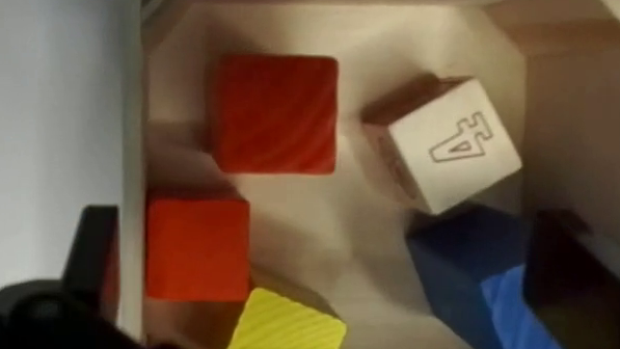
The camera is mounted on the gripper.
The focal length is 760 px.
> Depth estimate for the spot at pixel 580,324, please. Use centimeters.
The camera is 15.0 cm from the spot at pixel 580,324.
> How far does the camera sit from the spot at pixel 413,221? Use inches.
10.4 in, roughly.
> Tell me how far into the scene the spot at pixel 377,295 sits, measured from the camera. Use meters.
Roughly 0.264 m from the viewpoint.
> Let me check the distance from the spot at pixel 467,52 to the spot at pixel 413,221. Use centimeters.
Around 5.8 cm.
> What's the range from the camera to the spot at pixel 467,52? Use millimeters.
261 mm from the camera.
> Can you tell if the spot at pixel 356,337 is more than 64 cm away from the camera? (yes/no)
no
